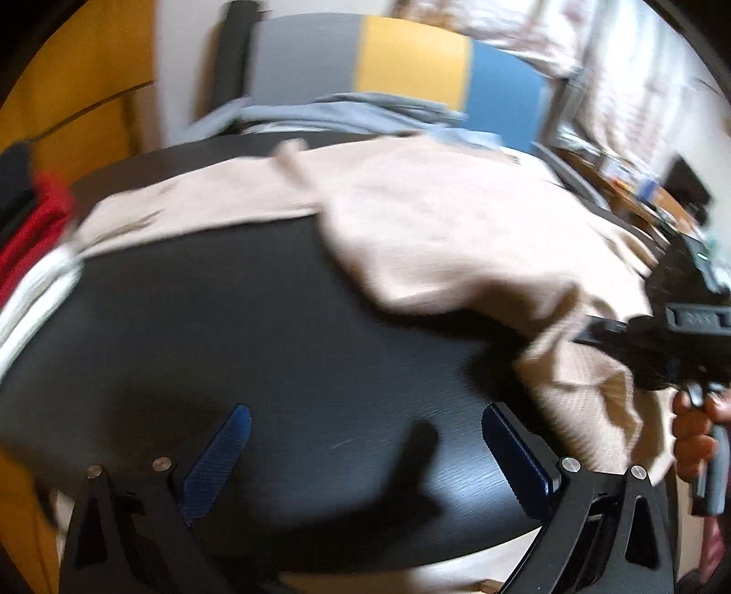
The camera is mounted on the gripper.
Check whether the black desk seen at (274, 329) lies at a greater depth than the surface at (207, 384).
Yes

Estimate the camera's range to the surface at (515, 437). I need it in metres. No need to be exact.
0.08 m

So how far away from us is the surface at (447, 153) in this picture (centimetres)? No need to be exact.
37 cm

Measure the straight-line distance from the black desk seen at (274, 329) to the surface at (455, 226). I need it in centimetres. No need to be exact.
18 cm

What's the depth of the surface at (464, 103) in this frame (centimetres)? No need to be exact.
75 cm

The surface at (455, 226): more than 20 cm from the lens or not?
Yes

